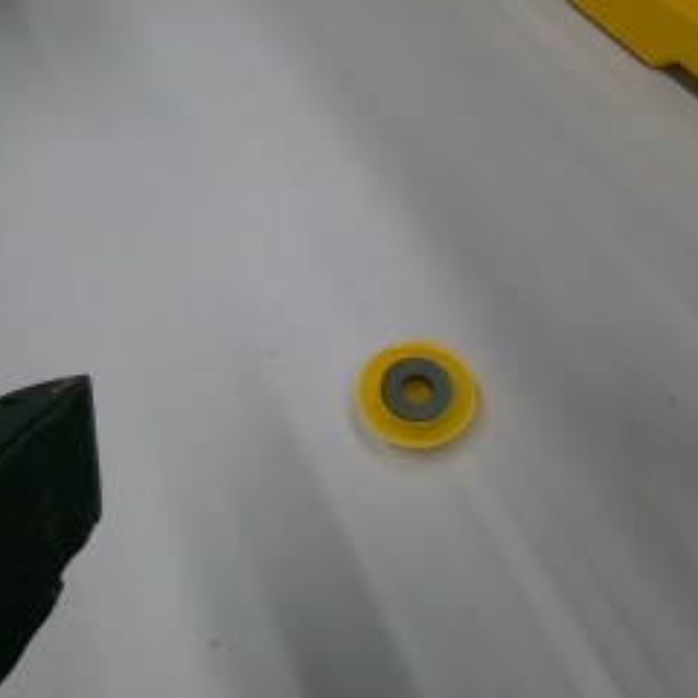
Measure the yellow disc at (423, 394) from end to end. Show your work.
Actual size ~ 2.9 cm
Edges: (359, 394), (475, 394)
Size in pixels = 475 - 359 = 116 px
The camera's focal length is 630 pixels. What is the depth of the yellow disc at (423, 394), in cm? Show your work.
Distance from the camera = focal length * actual size / size in pixels = 630 * 2.9 / 116 = 15.8 cm
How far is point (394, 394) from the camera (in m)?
0.16
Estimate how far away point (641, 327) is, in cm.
17.1
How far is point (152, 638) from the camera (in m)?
0.14
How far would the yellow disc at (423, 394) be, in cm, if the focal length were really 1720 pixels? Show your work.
Distance from the camera = focal length * actual size / size in pixels = 1720 * 2.9 / 116 = 43.0 cm
